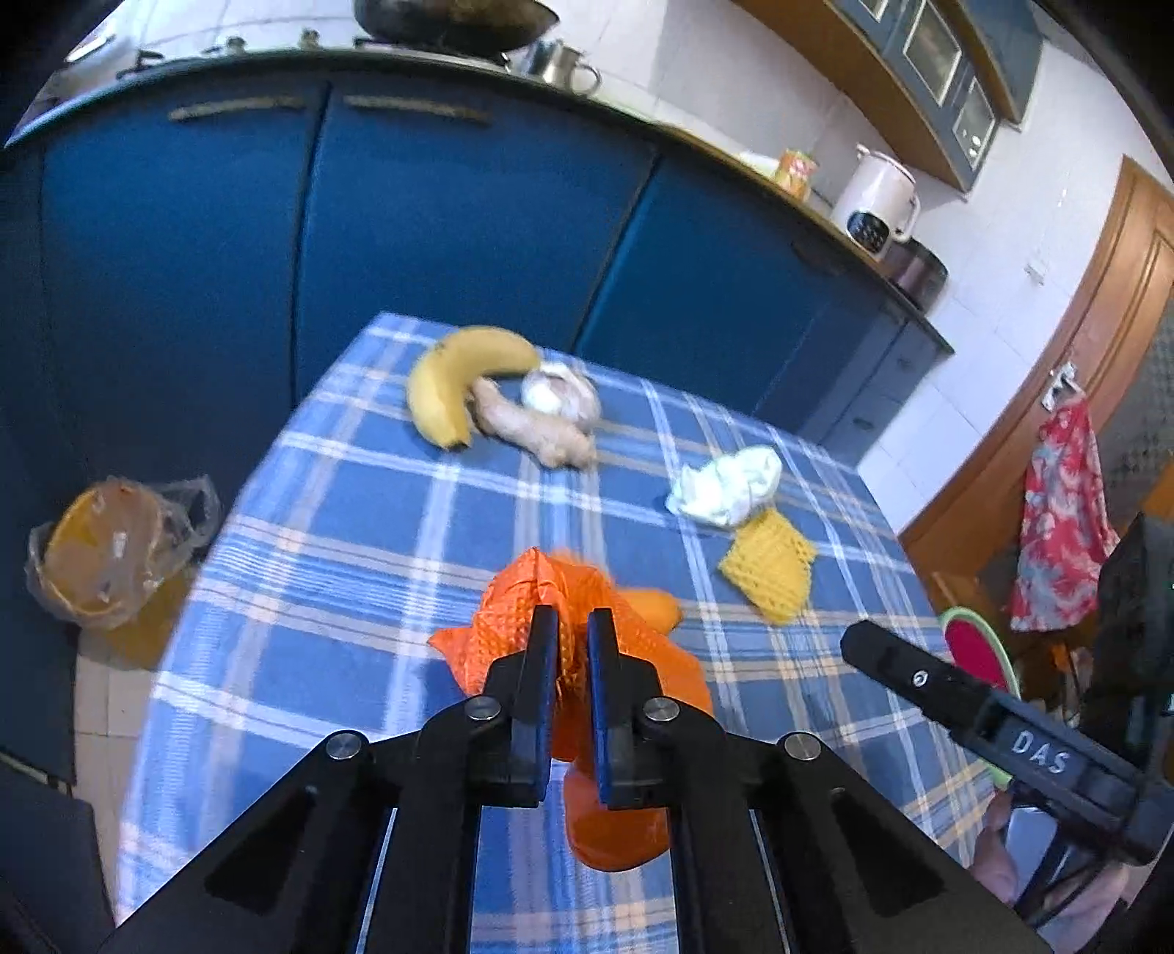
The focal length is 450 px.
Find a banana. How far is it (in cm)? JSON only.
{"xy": [475, 352], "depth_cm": 29.1}
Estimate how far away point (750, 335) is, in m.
0.72
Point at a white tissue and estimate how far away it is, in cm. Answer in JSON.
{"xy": [719, 494], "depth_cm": 27.6}
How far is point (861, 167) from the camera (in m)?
0.70
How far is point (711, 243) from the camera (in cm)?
54.9
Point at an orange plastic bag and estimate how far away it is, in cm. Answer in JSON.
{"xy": [605, 839], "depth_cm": 8.3}
